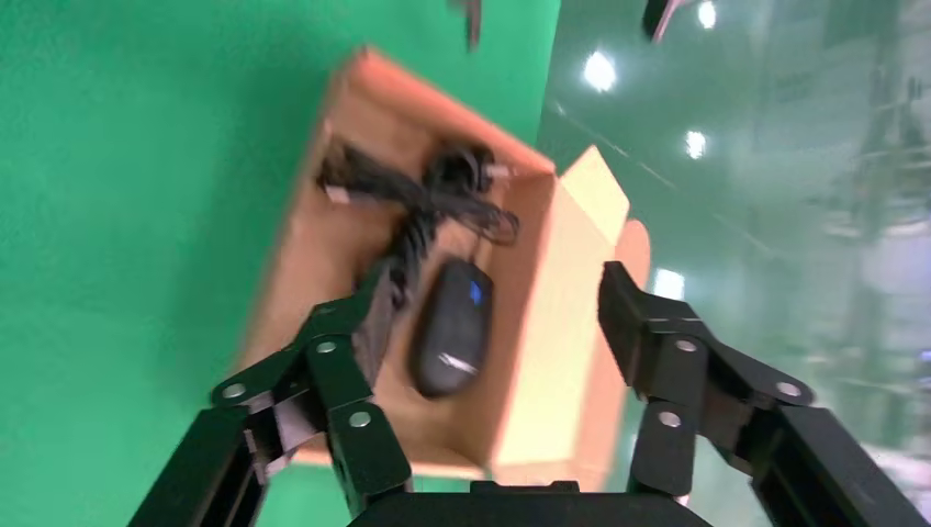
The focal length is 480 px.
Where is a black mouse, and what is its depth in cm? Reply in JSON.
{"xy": [450, 327], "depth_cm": 36.4}
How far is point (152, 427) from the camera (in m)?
0.266
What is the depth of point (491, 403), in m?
0.363
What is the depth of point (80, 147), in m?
0.251
